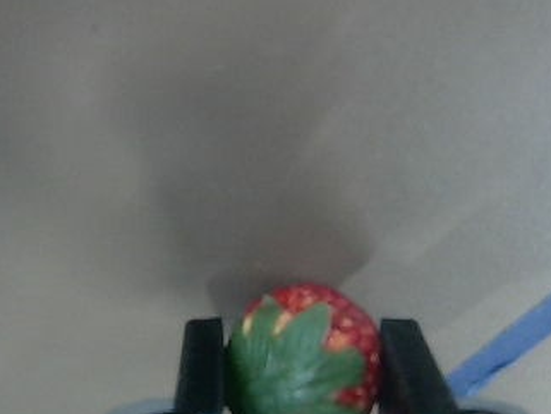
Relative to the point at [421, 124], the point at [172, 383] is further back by 4.8 cm.
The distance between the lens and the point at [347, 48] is 11.8 cm.
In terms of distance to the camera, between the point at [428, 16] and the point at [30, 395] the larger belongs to the point at [30, 395].
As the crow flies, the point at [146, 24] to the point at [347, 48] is 3.0 cm.
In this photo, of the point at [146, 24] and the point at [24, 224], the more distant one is the point at [24, 224].
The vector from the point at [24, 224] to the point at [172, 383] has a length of 5.6 cm.
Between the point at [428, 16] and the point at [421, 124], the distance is 2.0 cm.
